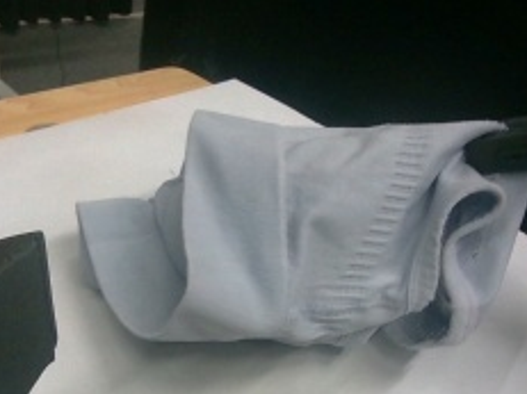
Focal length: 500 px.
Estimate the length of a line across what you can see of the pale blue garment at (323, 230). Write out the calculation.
True size ≈ 26.0 cm
Edges: (80, 223), (513, 236)
Apparent size = √((513 - 80)² + (236 - 223)²) = 433 px
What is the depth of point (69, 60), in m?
2.022
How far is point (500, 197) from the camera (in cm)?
26.0
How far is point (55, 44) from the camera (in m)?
2.111
